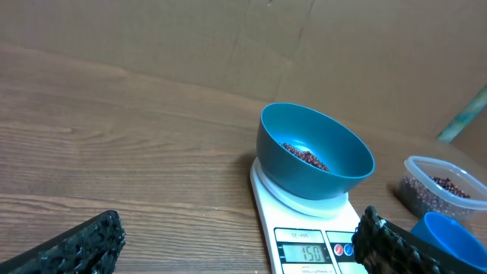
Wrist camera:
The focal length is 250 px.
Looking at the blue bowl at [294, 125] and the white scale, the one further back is the blue bowl.
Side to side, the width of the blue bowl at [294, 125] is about one hundred thirty-five millimetres.
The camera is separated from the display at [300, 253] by two hundred seventy-eight millimetres.
